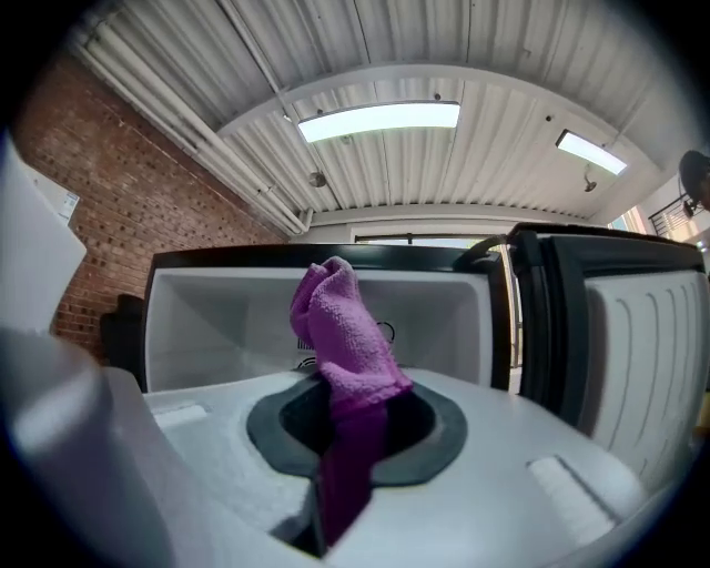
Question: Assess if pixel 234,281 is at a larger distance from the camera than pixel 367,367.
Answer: yes

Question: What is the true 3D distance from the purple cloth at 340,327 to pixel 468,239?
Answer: about 3.03 m

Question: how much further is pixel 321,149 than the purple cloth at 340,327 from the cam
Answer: about 1.41 m

